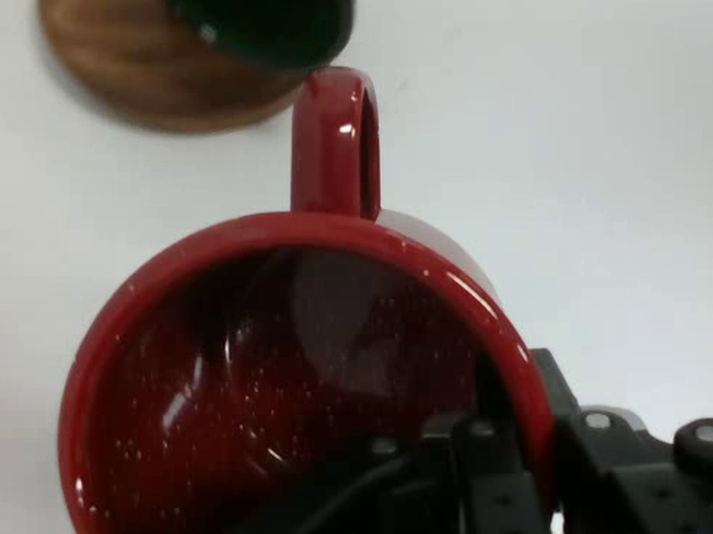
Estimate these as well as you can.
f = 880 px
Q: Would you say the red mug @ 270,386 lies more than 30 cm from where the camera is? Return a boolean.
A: false
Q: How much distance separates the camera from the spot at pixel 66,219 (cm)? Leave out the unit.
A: 40.0
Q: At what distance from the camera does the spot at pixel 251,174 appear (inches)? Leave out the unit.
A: 16.5
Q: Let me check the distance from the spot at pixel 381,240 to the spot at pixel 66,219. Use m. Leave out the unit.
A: 0.277
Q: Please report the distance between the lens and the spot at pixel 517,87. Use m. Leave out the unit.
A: 0.452
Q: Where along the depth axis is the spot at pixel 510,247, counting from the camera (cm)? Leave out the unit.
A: 41.8
